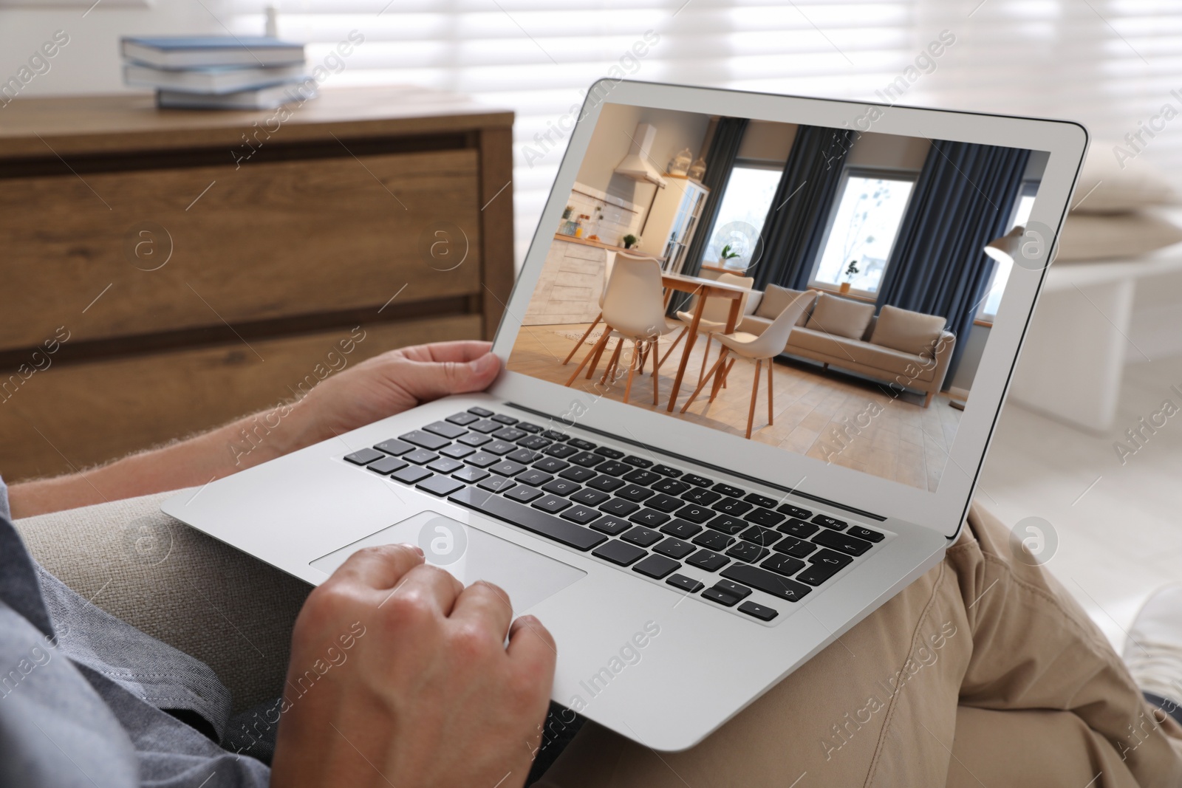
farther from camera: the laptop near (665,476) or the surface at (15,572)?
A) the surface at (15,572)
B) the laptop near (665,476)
B
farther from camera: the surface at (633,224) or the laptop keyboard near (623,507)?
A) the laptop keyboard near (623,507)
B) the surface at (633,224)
B
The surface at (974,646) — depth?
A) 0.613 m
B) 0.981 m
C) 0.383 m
A
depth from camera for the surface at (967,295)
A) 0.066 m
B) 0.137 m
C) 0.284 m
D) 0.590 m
D
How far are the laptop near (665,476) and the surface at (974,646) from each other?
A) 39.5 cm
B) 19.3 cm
B
